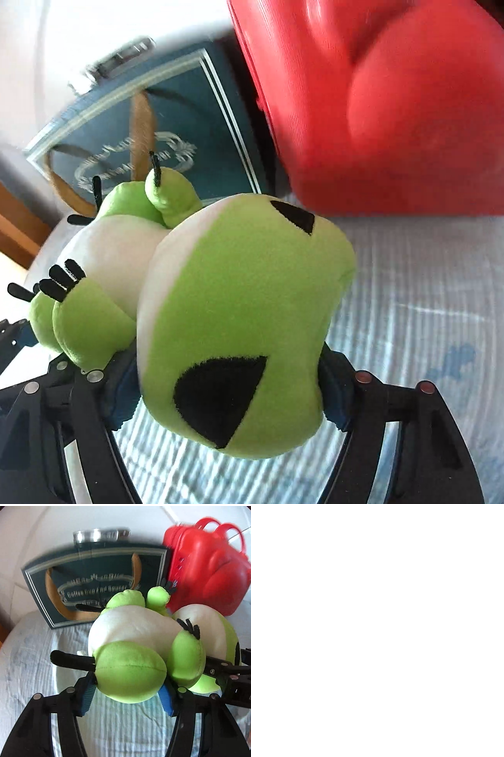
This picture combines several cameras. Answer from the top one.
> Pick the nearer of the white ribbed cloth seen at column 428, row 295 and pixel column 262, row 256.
That would be pixel column 262, row 256.
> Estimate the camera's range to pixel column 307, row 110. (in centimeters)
Roughly 11.5cm from the viewpoint.
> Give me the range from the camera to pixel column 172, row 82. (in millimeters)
Around 127mm.
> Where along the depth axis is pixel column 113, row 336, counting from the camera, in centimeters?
About 10.3cm from the camera.
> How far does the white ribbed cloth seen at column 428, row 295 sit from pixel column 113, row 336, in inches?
Around 9.1in, point to point.
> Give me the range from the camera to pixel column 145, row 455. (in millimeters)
139mm, roughly.
